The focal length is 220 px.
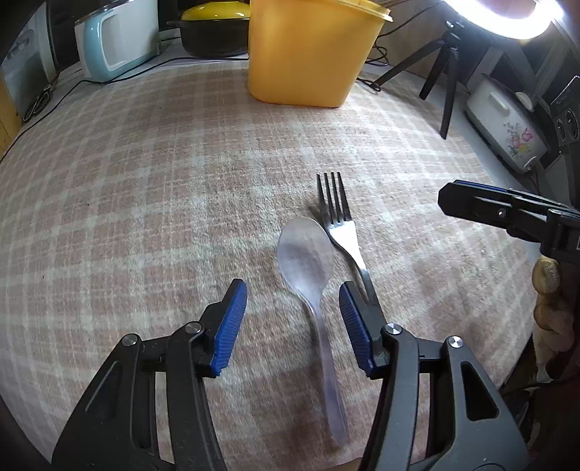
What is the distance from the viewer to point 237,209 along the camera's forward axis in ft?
0.509

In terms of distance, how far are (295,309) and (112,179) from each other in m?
0.184

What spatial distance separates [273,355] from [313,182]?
0.433ft

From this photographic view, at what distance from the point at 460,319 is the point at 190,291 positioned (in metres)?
0.218

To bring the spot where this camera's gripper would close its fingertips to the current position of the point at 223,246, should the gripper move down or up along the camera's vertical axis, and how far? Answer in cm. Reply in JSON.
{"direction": "up", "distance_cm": 2.4}

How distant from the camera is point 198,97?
211mm

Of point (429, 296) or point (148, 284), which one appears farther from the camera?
point (429, 296)

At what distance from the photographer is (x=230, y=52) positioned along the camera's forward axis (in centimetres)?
27.4

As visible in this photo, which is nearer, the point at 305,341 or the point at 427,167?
the point at 305,341

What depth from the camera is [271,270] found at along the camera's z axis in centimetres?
14.0

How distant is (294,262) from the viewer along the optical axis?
145 mm

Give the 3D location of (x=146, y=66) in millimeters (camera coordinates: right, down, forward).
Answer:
(-251, -282, 248)

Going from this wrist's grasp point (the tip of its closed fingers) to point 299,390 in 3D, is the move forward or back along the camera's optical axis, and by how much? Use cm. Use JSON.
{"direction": "back", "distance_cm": 2.3}

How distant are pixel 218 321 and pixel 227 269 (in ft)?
0.188

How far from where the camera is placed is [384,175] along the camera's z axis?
0.659ft

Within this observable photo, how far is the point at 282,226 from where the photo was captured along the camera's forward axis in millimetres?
155

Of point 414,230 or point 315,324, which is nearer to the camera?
point 315,324

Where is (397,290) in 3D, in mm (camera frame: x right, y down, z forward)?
(79, 45, 149)

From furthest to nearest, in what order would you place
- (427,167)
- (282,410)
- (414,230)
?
(427,167), (414,230), (282,410)

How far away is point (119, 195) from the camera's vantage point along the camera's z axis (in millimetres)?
141

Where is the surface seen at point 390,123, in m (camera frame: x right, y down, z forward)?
(0.133, -0.142, 0.255)

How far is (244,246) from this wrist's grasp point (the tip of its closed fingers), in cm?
4.1

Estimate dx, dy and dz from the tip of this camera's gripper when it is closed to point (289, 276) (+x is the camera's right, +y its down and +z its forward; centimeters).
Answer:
(-0.1, -0.5, 0.9)

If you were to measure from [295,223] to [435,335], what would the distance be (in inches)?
5.70

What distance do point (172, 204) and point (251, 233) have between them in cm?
6.4

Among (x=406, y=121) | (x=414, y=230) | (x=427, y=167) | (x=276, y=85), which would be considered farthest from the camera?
(x=406, y=121)

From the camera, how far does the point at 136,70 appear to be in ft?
0.789
